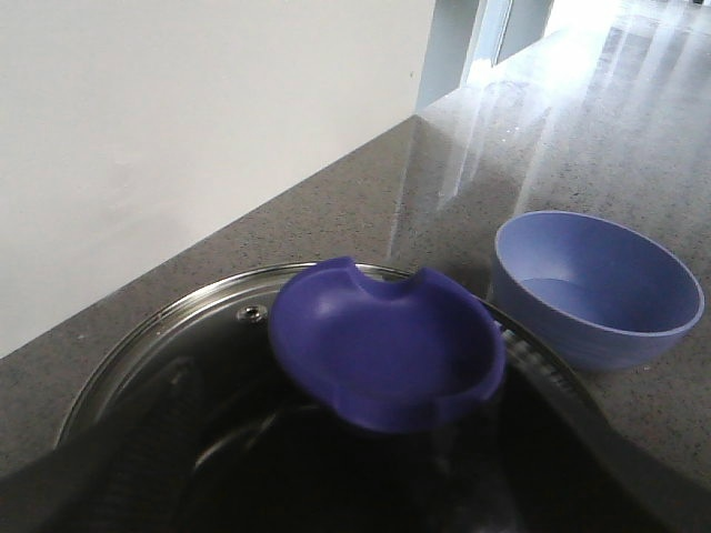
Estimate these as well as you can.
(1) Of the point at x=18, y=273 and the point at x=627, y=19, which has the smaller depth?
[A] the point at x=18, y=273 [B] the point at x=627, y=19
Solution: [A] the point at x=18, y=273
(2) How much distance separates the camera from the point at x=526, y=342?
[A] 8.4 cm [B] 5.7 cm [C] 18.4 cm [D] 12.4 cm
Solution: [C] 18.4 cm
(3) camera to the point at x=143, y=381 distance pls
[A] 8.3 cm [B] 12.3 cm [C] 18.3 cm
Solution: [C] 18.3 cm
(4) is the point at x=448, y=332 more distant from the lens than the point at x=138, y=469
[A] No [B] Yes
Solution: [B] Yes
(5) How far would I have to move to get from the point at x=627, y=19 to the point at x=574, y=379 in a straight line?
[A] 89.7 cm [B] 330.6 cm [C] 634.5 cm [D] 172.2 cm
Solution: [D] 172.2 cm
